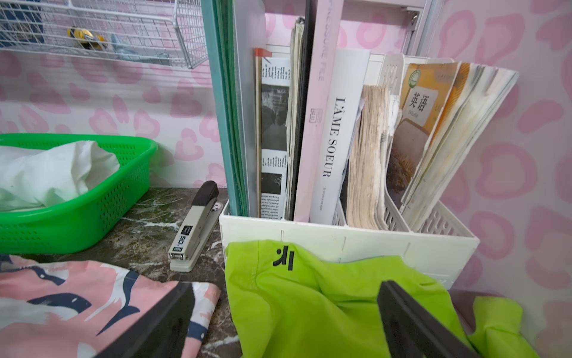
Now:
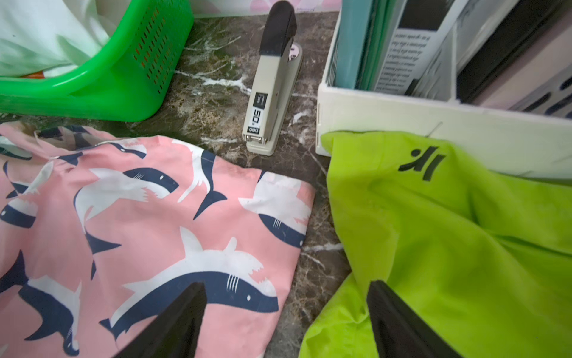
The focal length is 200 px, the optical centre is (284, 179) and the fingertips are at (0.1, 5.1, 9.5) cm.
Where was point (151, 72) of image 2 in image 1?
[103, 215]
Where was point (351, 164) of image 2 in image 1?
[238, 259]
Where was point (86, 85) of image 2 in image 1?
[45, 218]
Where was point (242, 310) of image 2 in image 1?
out of view
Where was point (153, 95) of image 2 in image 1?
[96, 232]
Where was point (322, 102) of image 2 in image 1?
[222, 223]
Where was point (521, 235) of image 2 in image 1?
[337, 292]
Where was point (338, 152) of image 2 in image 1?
[231, 252]
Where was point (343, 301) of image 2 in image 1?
out of view
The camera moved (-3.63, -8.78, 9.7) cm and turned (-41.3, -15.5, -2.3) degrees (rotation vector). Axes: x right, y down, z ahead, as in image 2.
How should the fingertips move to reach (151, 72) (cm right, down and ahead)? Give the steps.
In image 1: (103, 215)
Lens distortion: small
Without the rotation = (103, 215) rotated by (41.3, 15.5, 2.3) degrees = (168, 59)
Parallax in x = 168 - 151 = 17 px
Pixels from centre = 168 - 284 = -116 px
Depth = (focal length * move right - pixels from centre * move ahead) / parallax = (200 * (-3.63) - (-116) * 9.7) / 17 = (-726 - (-1125.2)) / 17 = 399.2 / 17 = 23.5 cm
Right of the camera: about -15.6 cm
Down from the camera: about -11.7 cm
From the fingertips = (right, down, depth) - fingertips = (-15.6, -11.7, 23.5) - (0.1, 5.1, 9.5) = (-15.7, -16.8, 14.0) cm
Is that point where the fingertips would close? no
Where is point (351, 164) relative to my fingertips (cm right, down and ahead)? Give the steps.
In image 1: (238, 259)
Lens distortion: small, but non-square pixels can throw off triangulation
Depth by eye: about 15.5 cm
Right of the camera = (x - centre x) * depth / focal length = (351 - 284) * 15.5 / 200 = 5.2 cm
Down from the camera = (y - centre y) * depth / focal length = (164 - 179) * 15.5 / 200 = -1.2 cm
From the fingertips = (right, down, depth) - fingertips = (5.2, -1.2, 15.5) - (0.1, 5.1, 9.5) = (5.1, -6.3, 6.0) cm
Is that point where the fingertips would close? no
